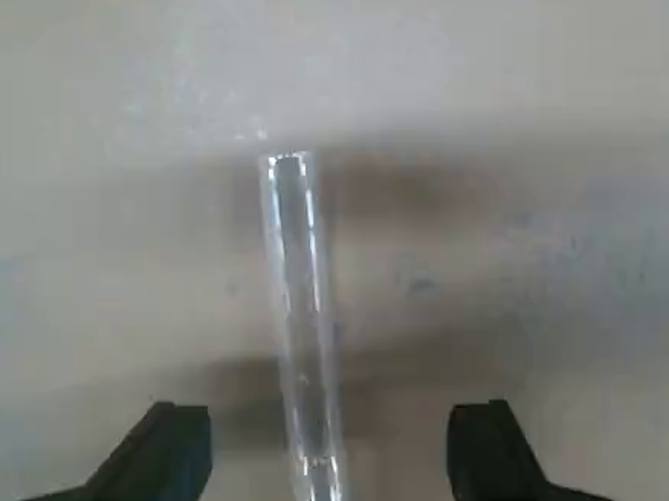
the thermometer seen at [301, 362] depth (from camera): 199 mm
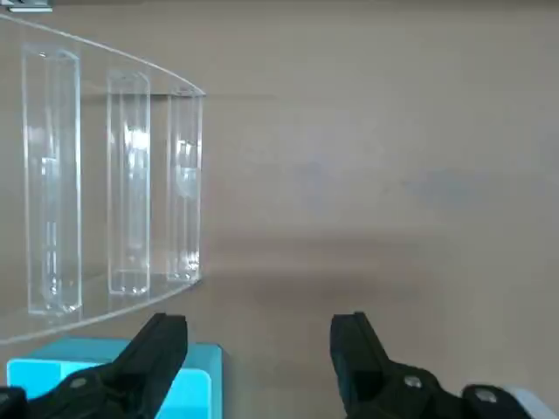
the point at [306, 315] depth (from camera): 577 mm
